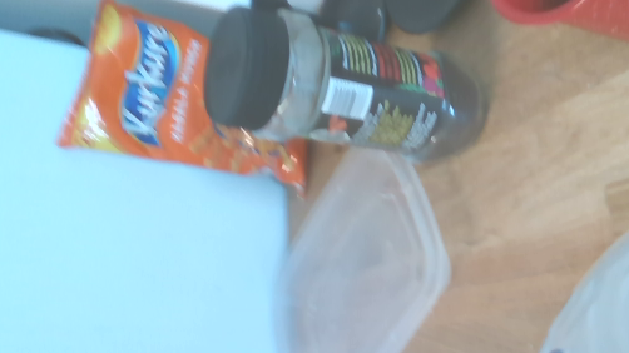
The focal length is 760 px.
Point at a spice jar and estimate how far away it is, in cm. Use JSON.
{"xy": [287, 76], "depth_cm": 38.2}
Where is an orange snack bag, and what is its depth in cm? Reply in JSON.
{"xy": [139, 107], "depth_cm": 60.7}
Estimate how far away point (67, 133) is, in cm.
59.6
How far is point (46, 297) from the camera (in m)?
0.555
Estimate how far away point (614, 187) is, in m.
0.359
